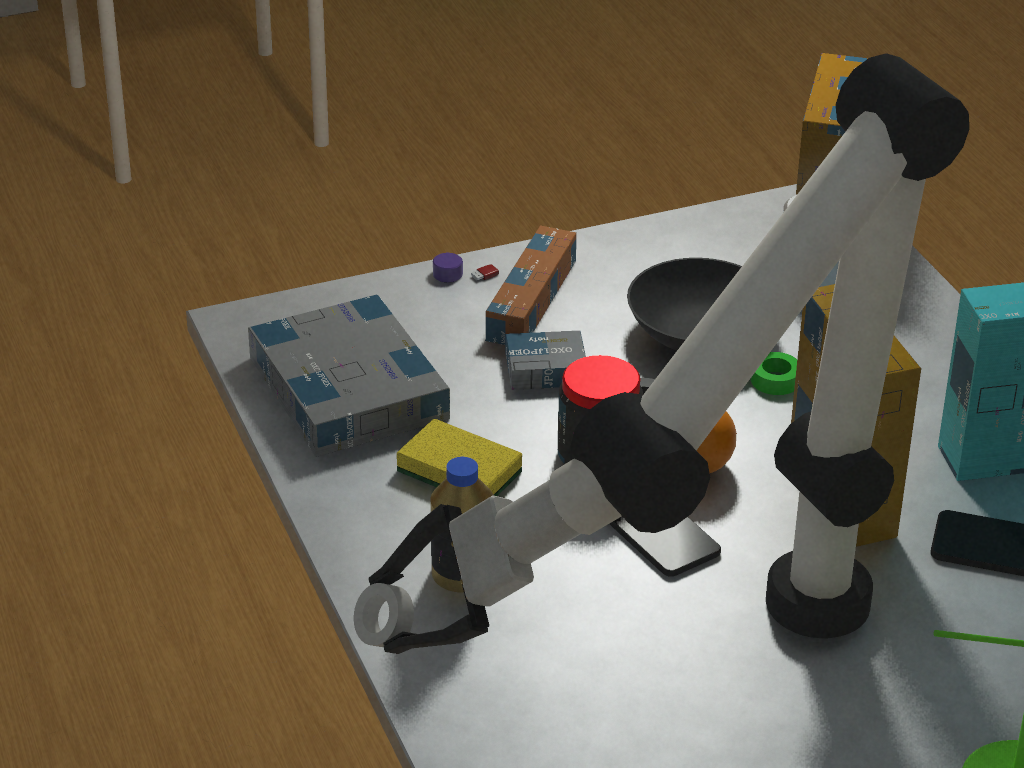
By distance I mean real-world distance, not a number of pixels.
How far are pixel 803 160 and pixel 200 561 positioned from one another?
47.69 inches

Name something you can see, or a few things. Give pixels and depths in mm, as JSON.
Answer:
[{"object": "plug", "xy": [485, 272], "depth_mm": 2690}]

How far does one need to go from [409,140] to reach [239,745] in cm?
160.2

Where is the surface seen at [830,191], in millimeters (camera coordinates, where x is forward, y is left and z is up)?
(1871, -257, 156)

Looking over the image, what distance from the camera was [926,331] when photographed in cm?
261.5

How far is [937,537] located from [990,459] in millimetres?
127

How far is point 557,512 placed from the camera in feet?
5.965

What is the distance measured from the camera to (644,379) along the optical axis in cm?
250.4

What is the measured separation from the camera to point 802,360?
7.684 ft

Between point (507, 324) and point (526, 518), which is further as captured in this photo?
point (507, 324)

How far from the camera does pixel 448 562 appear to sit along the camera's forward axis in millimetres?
2232

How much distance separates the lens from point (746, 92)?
4.537m

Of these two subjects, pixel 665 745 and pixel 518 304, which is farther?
pixel 518 304

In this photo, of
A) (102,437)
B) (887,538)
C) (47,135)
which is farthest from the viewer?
(47,135)

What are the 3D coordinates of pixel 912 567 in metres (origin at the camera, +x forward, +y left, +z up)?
(2.287, -0.396, -0.181)

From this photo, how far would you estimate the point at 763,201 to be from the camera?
9.304 ft

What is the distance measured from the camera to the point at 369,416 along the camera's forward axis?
2422 mm

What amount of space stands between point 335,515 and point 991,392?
67.4 cm
